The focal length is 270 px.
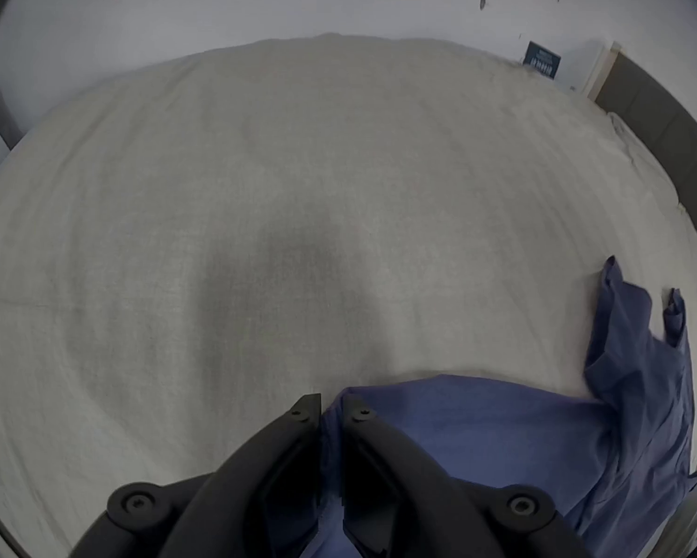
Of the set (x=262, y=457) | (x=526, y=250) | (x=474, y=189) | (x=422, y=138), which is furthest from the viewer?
(x=422, y=138)

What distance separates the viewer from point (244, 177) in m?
0.189

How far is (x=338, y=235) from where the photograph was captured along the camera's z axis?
6.71 inches

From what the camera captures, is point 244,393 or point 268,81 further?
point 268,81

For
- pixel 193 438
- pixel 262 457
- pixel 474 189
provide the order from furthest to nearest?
1. pixel 474 189
2. pixel 193 438
3. pixel 262 457

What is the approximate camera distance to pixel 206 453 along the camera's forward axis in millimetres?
105

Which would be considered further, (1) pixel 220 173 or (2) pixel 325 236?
(1) pixel 220 173

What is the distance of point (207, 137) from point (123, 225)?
120 mm

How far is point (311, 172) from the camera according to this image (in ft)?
0.641

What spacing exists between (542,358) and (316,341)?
15.3cm

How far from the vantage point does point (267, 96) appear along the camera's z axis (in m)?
0.262

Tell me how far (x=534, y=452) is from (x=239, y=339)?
0.199 meters

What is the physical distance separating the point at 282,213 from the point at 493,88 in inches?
18.97

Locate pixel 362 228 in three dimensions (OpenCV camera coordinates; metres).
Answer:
(0.009, -0.033, 0.175)

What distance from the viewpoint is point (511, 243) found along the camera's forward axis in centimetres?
18.5

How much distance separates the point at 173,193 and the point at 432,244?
0.667ft

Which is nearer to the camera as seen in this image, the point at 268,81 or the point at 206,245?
the point at 206,245

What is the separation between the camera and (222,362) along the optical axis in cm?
12.8

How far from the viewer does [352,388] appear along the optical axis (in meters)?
0.127

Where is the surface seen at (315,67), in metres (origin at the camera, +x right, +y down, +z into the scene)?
(-0.046, -0.327, 0.323)

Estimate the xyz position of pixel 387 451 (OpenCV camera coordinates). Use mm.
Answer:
(12, 51, 67)

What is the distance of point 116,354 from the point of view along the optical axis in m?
0.118

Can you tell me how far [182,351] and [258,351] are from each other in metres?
0.046
